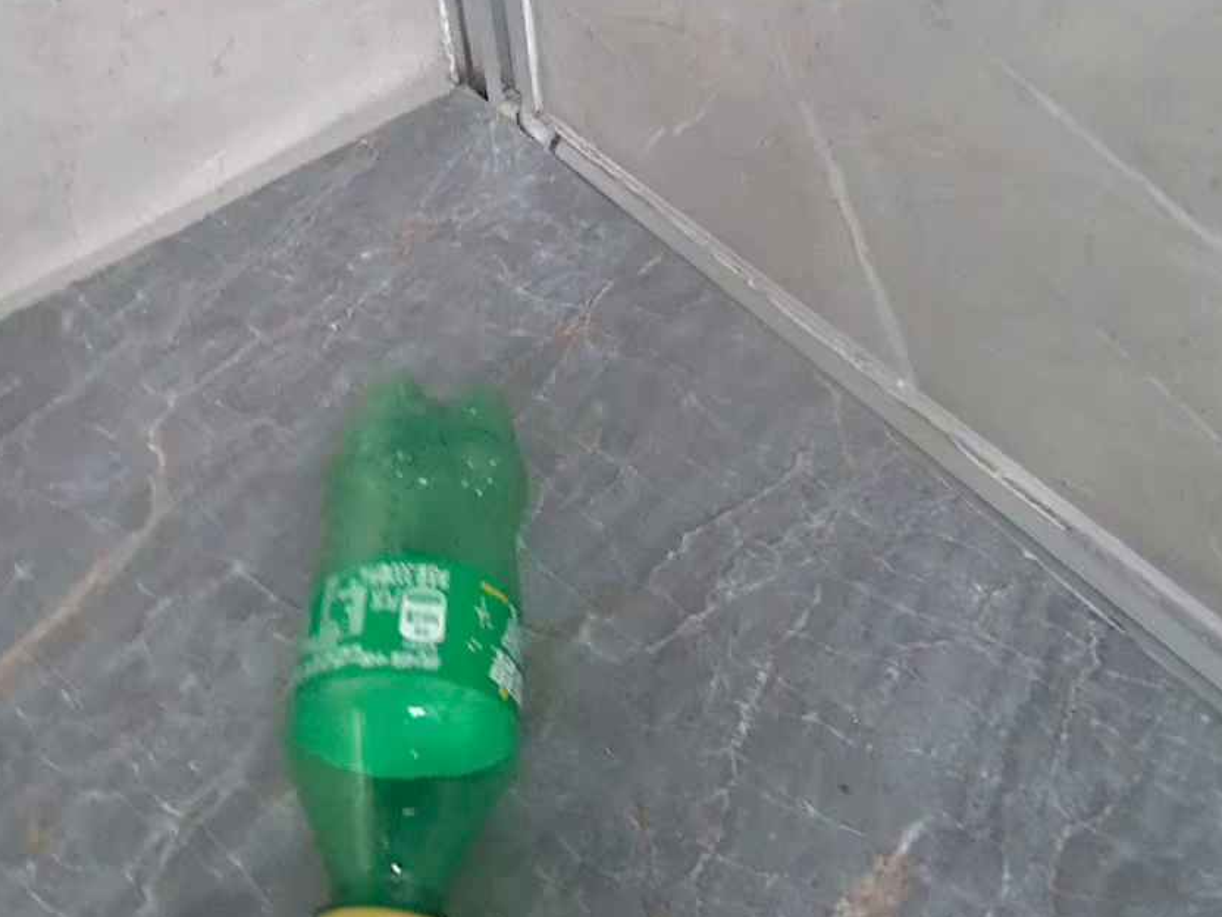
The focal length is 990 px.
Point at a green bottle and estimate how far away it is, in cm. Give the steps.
Pixel: (407, 678)
Edges: (297, 687), (517, 715)
Apparent size = √((517 - 297)² + (715 - 687)²) = 222 px
Physical size ≈ 5.4 cm
Distance from the camera = focal length × physical size / apparent size = 990 × 5.4 / 222 = 24.1 cm
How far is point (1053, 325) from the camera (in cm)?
32.9
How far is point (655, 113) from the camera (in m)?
0.460
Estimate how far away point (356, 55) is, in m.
0.496
